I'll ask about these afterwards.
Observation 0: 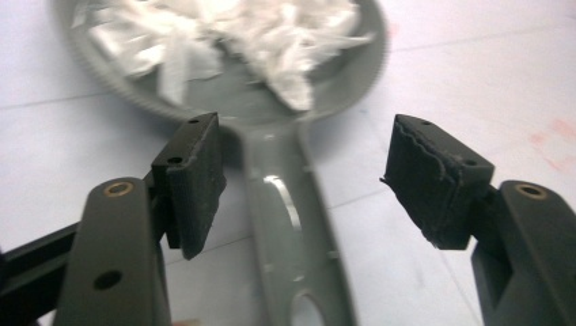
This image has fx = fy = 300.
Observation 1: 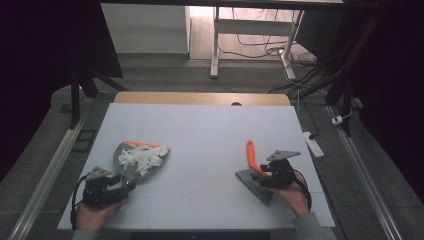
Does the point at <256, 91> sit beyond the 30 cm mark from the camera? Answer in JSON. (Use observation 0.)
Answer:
{"value": false}
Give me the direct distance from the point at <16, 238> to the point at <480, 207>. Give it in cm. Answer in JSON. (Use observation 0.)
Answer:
{"value_cm": 16.2}
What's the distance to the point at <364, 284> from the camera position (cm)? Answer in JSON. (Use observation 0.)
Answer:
{"value_cm": 13.7}
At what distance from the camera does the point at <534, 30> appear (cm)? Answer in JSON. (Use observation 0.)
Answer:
{"value_cm": 26.1}
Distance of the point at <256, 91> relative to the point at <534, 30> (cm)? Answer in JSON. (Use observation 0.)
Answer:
{"value_cm": 27.9}
